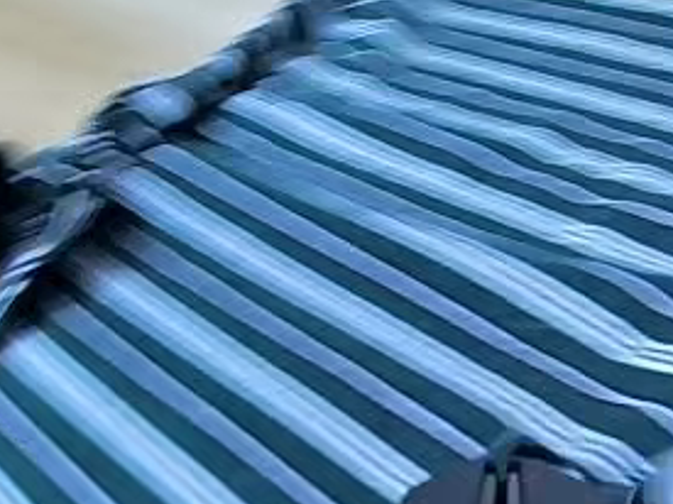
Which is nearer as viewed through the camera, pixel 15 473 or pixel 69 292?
pixel 15 473

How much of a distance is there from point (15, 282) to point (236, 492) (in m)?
0.124

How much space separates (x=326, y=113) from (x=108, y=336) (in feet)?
0.408

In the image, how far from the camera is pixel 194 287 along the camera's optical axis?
0.255 meters

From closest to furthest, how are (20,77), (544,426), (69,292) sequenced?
(544,426) < (69,292) < (20,77)

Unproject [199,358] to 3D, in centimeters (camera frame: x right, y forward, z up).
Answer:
(-3.9, 23.0, -3.2)

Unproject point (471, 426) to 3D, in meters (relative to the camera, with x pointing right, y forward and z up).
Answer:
(0.033, 0.182, -0.043)

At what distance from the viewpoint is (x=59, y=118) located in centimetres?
39.1

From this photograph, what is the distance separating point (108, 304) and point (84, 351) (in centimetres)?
1.9

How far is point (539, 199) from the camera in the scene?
243 millimetres

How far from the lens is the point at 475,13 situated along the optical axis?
13.93 inches

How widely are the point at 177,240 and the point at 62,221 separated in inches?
1.61

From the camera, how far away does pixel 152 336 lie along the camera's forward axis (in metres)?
0.243

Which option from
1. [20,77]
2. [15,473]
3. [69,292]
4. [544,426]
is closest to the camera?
[544,426]

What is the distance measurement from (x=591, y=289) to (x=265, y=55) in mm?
207

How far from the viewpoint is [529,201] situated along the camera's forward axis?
0.244m

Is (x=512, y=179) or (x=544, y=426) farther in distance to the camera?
(x=512, y=179)

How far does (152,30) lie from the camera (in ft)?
1.439

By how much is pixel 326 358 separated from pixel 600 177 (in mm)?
109

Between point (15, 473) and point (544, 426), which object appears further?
point (15, 473)

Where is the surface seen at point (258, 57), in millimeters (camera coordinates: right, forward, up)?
(-30, 362, 81)

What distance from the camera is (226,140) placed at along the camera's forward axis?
320 millimetres

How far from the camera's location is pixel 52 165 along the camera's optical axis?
31.5cm
